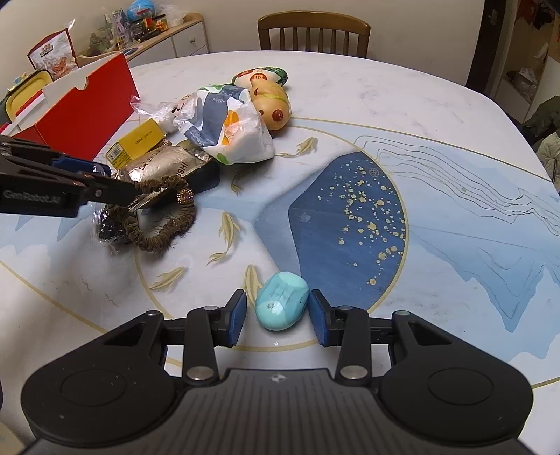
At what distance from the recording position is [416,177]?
0.782ft

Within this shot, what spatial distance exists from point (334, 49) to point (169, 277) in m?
1.091

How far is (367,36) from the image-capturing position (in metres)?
0.741

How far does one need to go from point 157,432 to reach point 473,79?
156.3 centimetres

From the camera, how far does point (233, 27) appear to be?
3.010 feet

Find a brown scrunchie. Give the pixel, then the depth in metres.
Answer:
[159, 224], 0.218 metres

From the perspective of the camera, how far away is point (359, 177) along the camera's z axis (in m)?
0.239

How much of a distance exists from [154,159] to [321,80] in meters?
0.302

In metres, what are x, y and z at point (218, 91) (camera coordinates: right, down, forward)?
(-0.060, -0.146, 0.235)

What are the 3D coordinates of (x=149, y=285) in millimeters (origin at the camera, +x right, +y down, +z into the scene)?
(-100, 41, 185)

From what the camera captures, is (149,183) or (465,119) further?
(465,119)

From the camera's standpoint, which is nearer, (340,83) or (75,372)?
(75,372)

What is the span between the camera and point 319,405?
4.6 centimetres

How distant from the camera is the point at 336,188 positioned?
232 mm

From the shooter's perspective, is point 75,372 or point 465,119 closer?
point 75,372

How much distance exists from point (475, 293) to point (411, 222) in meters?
0.086

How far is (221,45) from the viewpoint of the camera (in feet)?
3.276

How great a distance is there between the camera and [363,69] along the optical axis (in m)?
0.405
